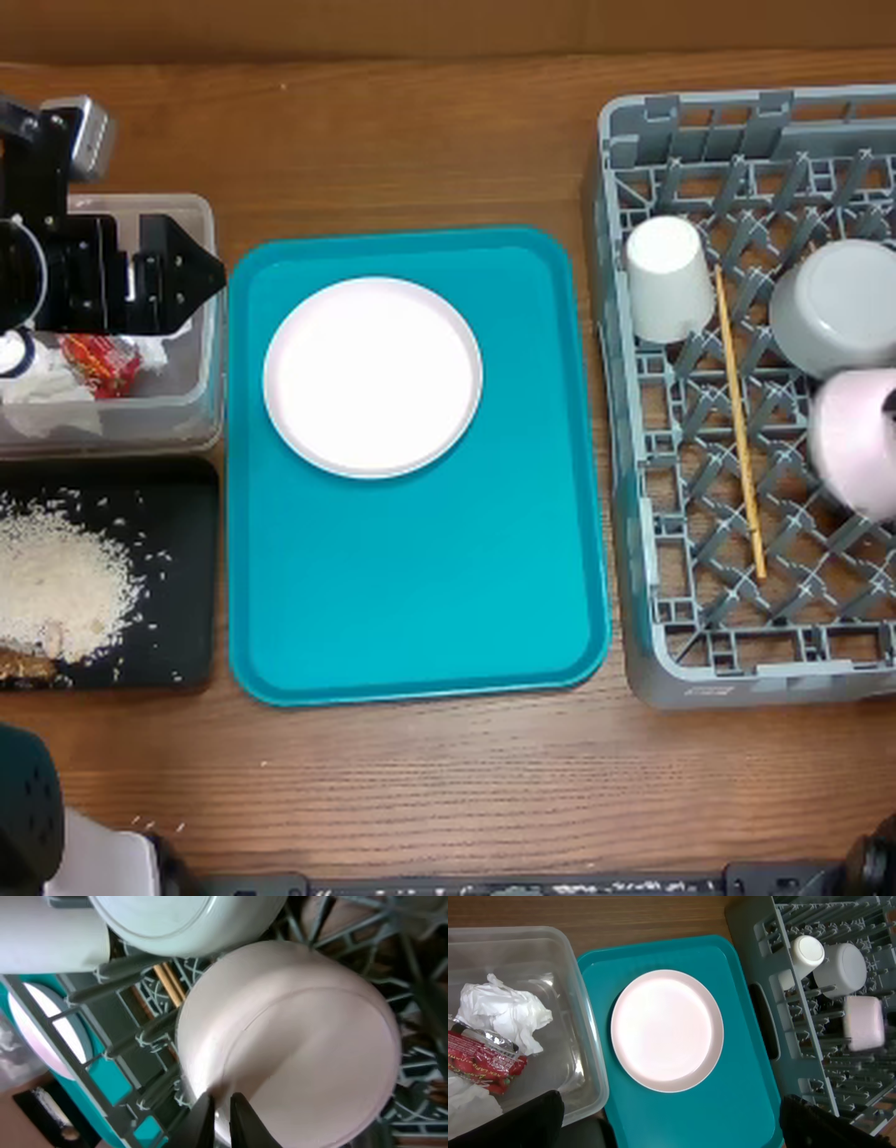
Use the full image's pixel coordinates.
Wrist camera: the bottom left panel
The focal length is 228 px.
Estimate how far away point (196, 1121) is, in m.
0.068
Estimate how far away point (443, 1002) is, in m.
0.120
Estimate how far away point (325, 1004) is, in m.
0.086
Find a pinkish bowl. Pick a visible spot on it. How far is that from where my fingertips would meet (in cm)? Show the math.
Where the fingertips would meet: at (221, 1104), depth ≈ 9.5 cm
Pinkish bowl: at (300, 1035), depth ≈ 8.9 cm
Forward = object depth − fingertip depth = 8.9 − 9.5 = -0.6 cm
Right of the fingertips ≈ 3.1 cm
Down from the fingertips ≈ -2.9 cm
Total distance = √(forward² + right² + down²) = √((-0.6)² + 3.1² + (-2.9)²) = 4.3 cm
